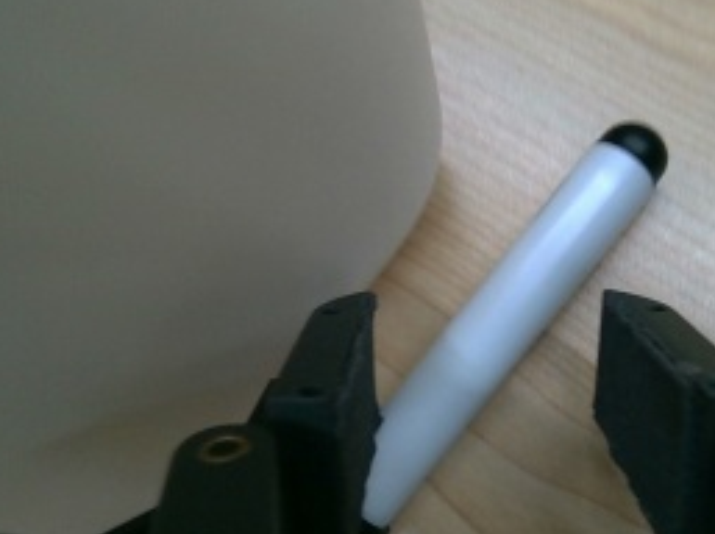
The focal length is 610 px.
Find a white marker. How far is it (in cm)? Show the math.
Position in the image: (516, 307)
Endpoints: (473, 297), (532, 344)
Span in the image = √((532 − 473)² + (344 − 297)²) = 75 px
Physical span ≈ 1.4 cm
Distance = focal length × physical span / span in the image = 610 × 1.4 / 75 = 11.4 cm
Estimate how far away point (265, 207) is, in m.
0.074
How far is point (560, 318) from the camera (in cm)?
12.0
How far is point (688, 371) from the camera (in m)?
0.070
